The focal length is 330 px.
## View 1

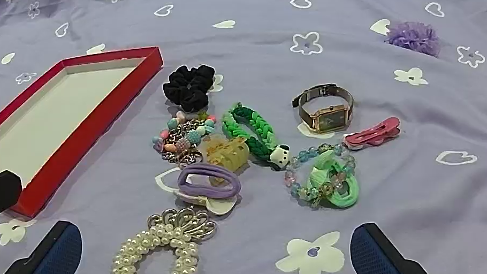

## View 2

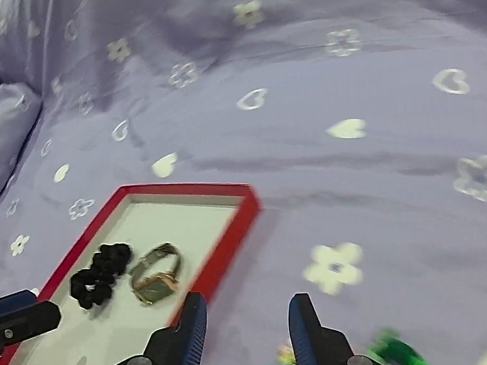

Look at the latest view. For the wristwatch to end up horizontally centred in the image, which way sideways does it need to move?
right
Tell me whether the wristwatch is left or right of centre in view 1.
right
